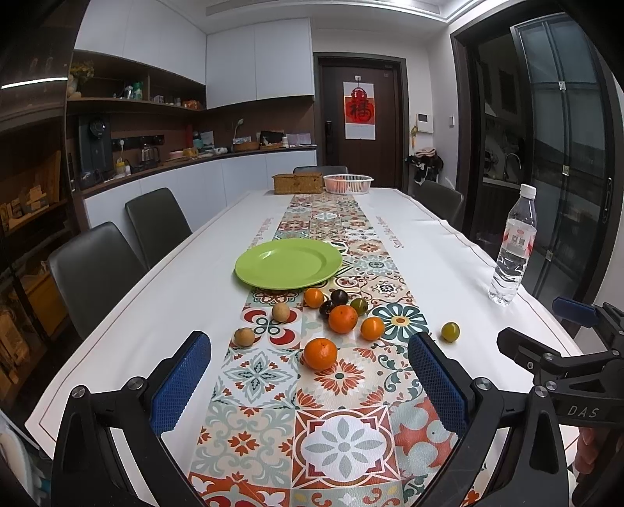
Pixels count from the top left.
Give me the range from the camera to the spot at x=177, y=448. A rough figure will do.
Around 17 cm.
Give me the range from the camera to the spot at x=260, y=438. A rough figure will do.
Around 19 cm.
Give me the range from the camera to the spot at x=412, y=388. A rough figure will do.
Around 24 cm.
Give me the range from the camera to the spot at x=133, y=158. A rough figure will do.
Around 127 cm.
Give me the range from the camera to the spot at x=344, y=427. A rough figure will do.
Around 20 cm.
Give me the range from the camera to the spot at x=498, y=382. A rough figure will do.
Around 21 cm.
